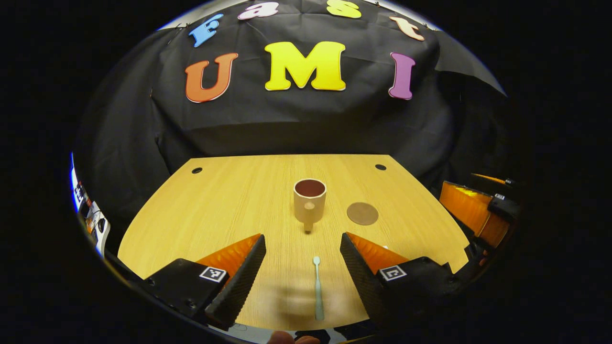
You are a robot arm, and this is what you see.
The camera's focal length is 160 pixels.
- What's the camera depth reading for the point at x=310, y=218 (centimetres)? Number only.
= 29.5
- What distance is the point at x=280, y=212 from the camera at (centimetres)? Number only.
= 37.9
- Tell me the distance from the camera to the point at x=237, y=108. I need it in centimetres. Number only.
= 56.0
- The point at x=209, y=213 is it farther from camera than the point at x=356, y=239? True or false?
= true
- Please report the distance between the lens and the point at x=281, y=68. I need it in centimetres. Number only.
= 47.4
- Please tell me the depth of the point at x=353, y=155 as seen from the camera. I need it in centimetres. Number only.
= 69.1
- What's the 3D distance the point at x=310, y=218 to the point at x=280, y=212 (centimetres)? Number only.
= 11.1
